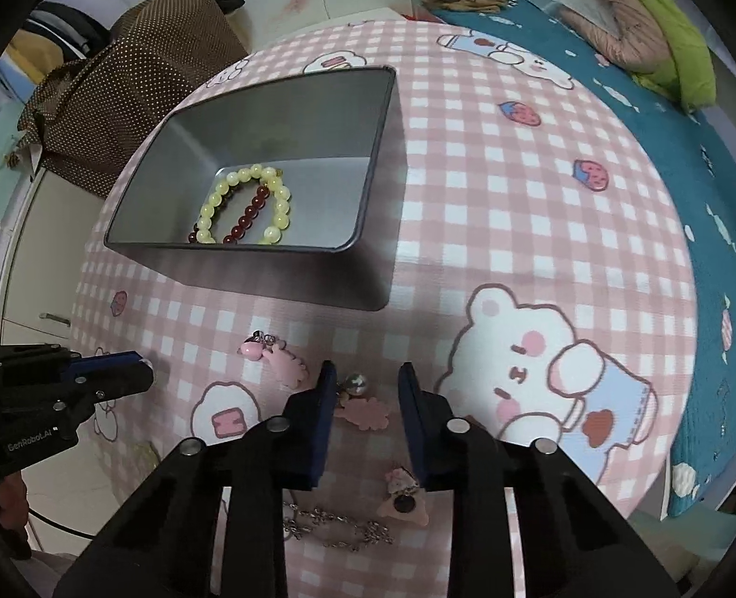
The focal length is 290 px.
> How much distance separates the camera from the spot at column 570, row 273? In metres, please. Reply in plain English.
The depth is 0.126 m.
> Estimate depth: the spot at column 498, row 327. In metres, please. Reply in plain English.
I'd say 0.127 m.
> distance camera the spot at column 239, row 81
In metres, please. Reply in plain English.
Somewhere near 0.229 m.
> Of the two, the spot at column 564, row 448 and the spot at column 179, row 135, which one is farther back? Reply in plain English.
the spot at column 179, row 135
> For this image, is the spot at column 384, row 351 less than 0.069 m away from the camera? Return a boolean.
False
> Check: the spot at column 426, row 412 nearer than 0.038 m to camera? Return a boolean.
False
